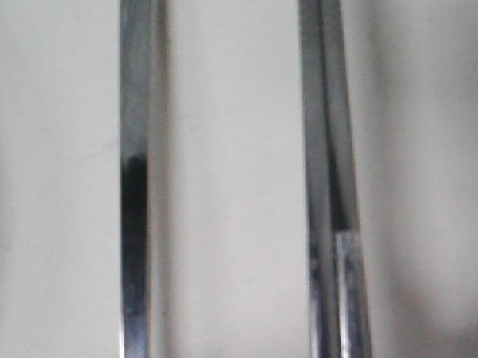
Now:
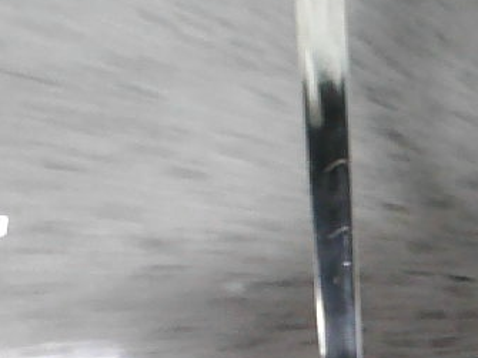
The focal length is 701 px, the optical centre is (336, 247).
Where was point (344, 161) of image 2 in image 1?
moved
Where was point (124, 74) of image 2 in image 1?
out of view
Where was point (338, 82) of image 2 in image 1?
moved
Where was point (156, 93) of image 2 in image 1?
out of view
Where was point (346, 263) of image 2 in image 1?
moved
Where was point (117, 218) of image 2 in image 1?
out of view
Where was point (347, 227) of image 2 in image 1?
moved
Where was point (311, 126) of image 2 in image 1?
moved
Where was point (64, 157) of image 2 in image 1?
out of view
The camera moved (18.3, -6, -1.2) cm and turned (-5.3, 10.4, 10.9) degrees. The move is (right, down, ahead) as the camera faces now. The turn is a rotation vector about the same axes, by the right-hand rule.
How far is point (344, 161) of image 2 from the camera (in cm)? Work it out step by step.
Same point in image 1: it moved, so can't triangulate
Depth: about 9.4 cm
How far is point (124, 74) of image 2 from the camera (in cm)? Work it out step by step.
Same point in image 1: out of view, so can't triangulate
Depth: about 15.6 cm
